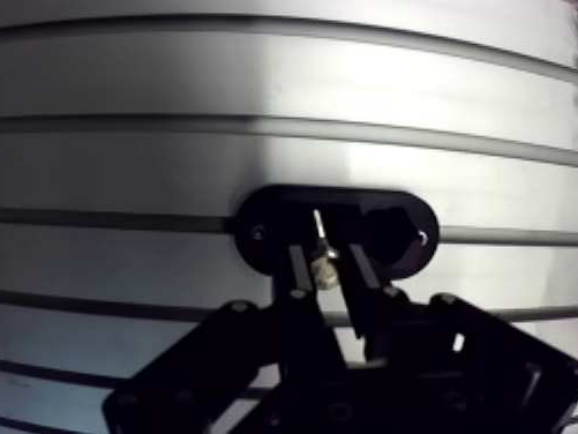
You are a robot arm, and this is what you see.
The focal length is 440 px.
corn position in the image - Not in the image
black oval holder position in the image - column 268, row 225
